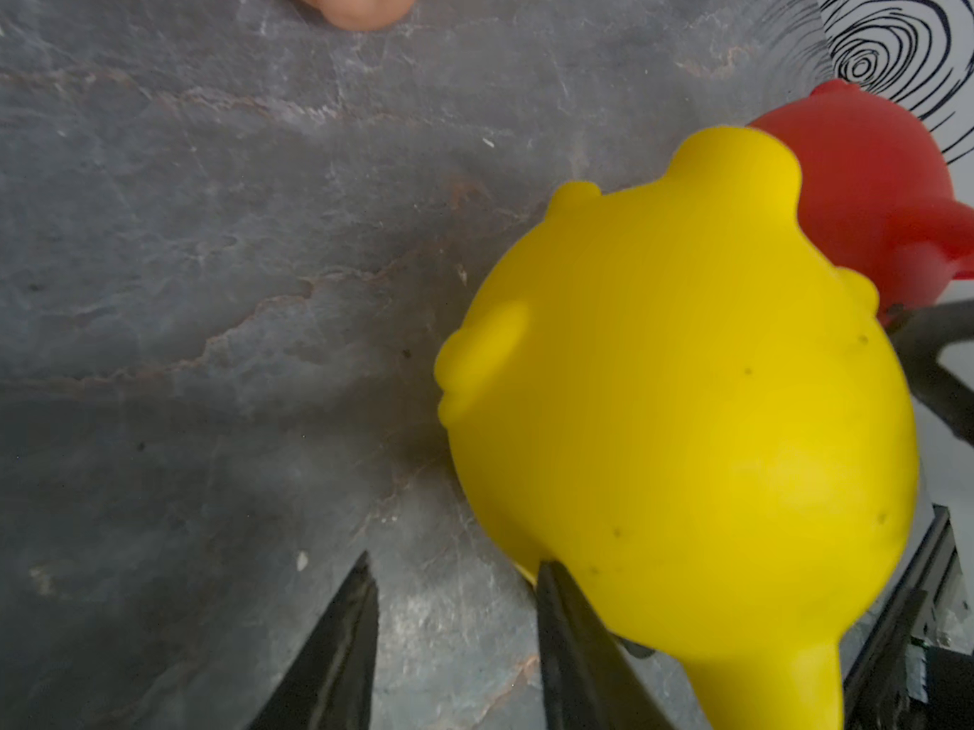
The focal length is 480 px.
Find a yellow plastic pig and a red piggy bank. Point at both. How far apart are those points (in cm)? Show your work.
Yellow plastic pig: at (680, 417), depth ≈ 8.4 cm
Red piggy bank: at (883, 216), depth ≈ 19.1 cm
Difference in the image plane ≈ 14.1 cm
Depth difference = 19.1 - 8.4 = 10.7 cm
Straight-line distance = √(difference in the image plane² + depth difference²) = √(14.1² + 10.7²) = 17.7 cm
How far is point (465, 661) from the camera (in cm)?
14.0
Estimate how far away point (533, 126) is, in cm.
20.2
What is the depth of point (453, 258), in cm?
16.3
